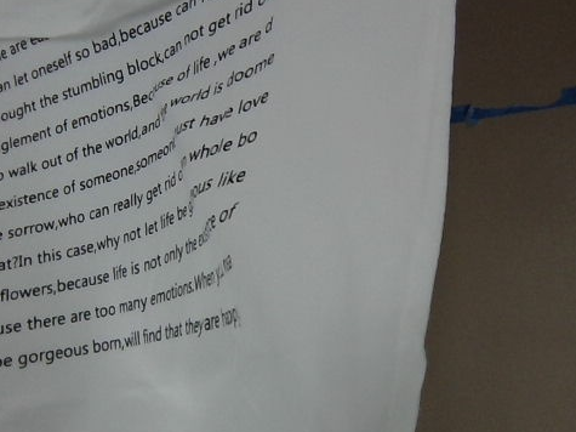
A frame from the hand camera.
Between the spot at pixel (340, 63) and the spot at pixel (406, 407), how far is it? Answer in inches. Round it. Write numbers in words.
Five inches.
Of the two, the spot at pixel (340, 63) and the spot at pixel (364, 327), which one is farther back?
The spot at pixel (340, 63).
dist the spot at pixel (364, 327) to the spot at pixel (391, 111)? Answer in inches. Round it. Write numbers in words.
Three inches.
